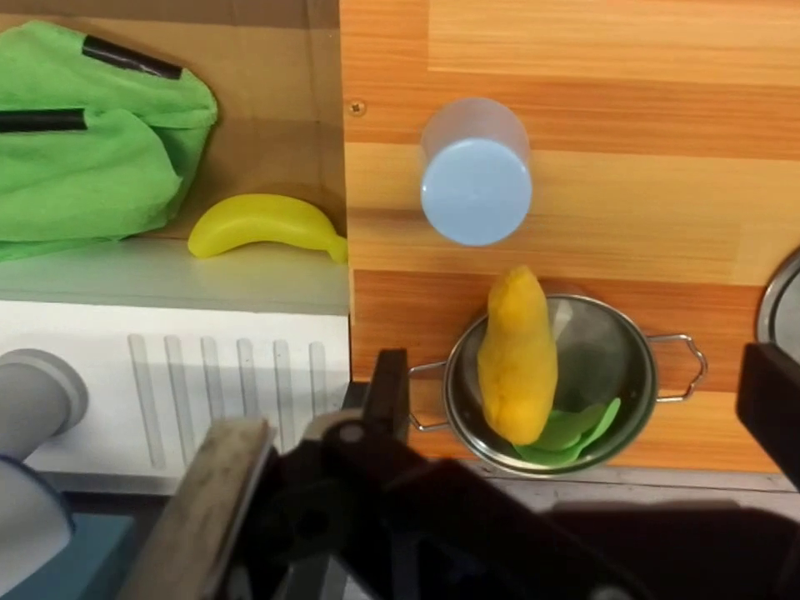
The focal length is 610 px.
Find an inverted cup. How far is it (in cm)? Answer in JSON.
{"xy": [476, 191], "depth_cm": 20.9}
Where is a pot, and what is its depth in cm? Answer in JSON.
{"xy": [598, 350], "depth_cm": 29.0}
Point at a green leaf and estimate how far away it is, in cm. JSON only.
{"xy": [569, 437], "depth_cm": 28.0}
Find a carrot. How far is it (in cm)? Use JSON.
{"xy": [517, 358], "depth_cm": 24.2}
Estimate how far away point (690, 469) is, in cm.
34.0
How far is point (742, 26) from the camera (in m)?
0.247
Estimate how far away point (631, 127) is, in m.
0.265
